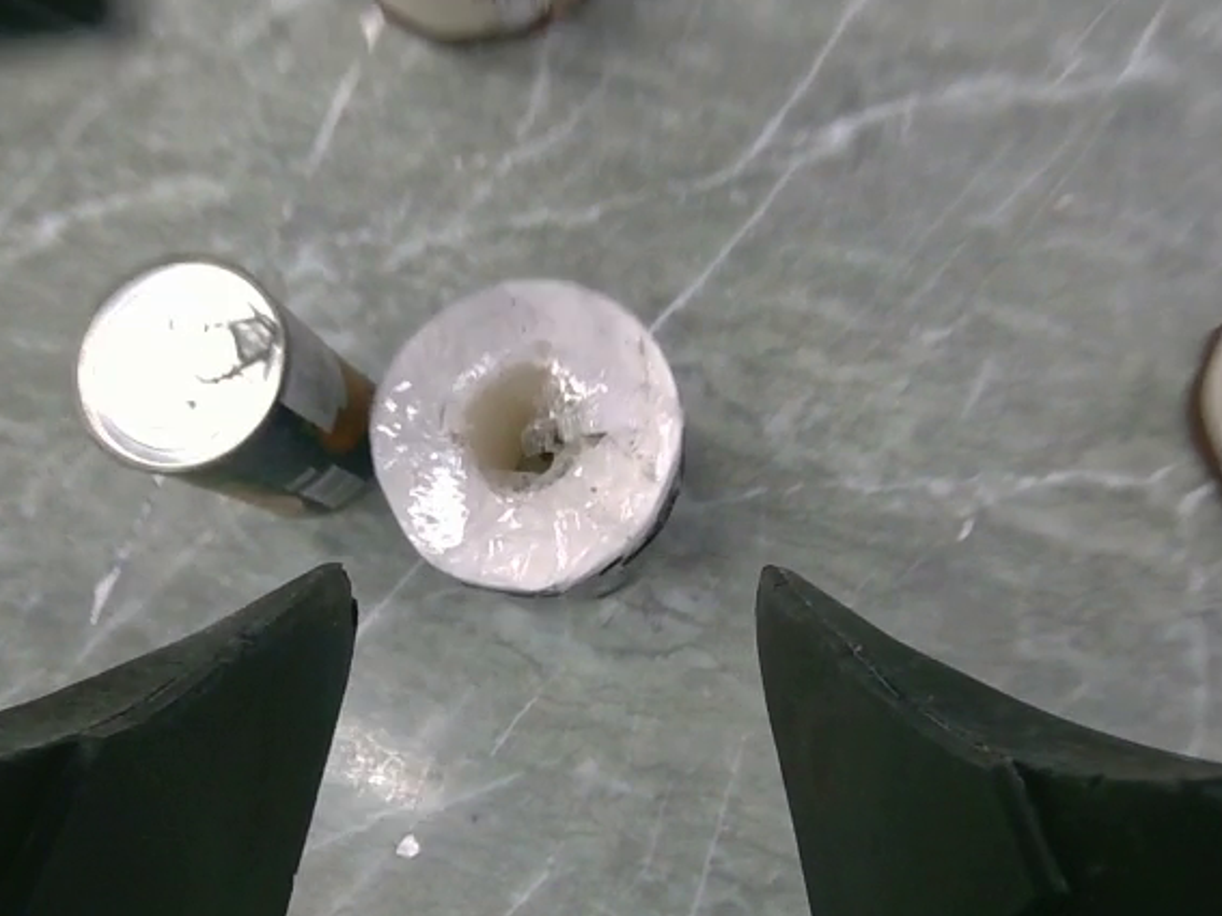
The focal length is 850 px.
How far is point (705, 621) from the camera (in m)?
0.35
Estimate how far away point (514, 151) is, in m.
0.40
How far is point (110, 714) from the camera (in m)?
0.08
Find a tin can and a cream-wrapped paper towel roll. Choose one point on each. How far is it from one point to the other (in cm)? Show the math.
Tin can: at (207, 389), depth ≈ 27.6 cm
Cream-wrapped paper towel roll: at (529, 417), depth ≈ 26.4 cm
Offset across the image ≈ 10.6 cm
Depth offset = 27.6 − 26.4 = 1.2 cm
Distance = √(offset across the image² + depth offset²) = √(10.6² + 1.2²) = 10.7 cm
